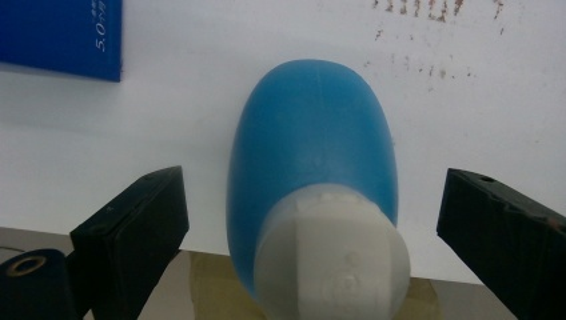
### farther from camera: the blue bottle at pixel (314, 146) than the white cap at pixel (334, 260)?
Yes.

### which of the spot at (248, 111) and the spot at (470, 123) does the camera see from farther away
It would be the spot at (470, 123).

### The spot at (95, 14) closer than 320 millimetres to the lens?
Yes.

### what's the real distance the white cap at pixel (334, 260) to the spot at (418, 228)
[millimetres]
Around 245 millimetres.

